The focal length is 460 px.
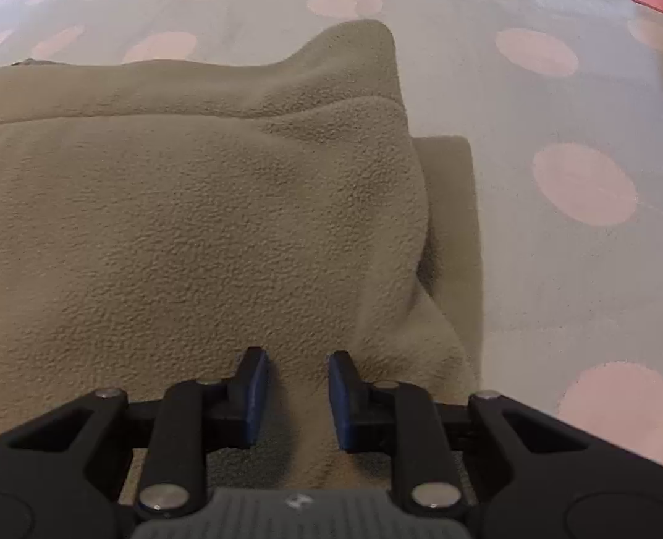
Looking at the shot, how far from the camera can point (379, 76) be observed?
0.171 metres

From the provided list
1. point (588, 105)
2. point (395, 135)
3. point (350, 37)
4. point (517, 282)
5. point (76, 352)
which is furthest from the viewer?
point (588, 105)

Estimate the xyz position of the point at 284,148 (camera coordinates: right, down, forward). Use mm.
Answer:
(-16, -42, 157)

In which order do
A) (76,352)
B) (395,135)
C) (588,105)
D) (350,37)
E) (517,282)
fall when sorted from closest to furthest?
(76,352) → (395,135) → (350,37) → (517,282) → (588,105)

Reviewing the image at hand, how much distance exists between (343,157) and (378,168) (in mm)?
13

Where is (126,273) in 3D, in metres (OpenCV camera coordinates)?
(-0.064, 0.002, 0.134)

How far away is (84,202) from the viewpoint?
14.4 centimetres

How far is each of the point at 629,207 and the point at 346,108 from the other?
199 millimetres

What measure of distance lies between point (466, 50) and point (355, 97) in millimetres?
225

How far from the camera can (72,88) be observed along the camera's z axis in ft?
0.636

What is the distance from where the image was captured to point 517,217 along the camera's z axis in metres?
0.244

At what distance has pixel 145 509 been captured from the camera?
5.5 cm

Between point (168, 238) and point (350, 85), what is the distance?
0.089 m

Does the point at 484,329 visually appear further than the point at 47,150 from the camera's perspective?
Yes

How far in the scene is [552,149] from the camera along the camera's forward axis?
0.886 feet

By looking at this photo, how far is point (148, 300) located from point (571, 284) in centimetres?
20.1

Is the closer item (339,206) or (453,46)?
(339,206)

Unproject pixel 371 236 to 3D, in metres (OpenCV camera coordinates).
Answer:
(0.013, -0.011, 0.148)

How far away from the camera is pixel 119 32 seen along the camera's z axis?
406 millimetres

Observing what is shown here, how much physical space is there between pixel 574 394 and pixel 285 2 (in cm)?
41.4

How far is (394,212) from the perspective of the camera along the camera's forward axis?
5.91 inches

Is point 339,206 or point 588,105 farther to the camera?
point 588,105

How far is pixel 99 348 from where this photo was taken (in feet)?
0.424
